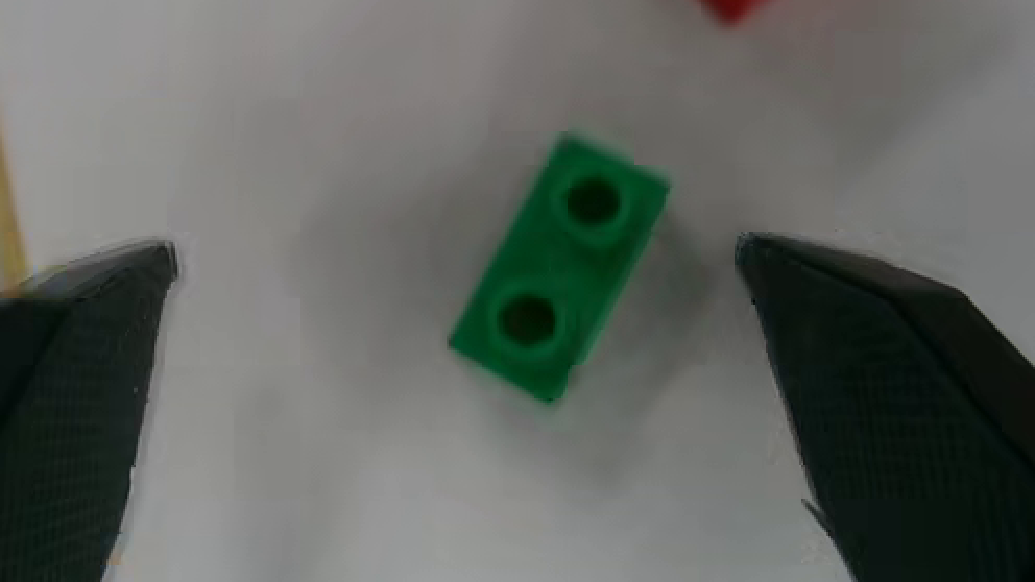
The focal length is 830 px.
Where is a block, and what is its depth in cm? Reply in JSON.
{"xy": [551, 282], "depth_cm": 10.6}
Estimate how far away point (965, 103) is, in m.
0.12
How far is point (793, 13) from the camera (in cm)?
12.3
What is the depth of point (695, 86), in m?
0.12
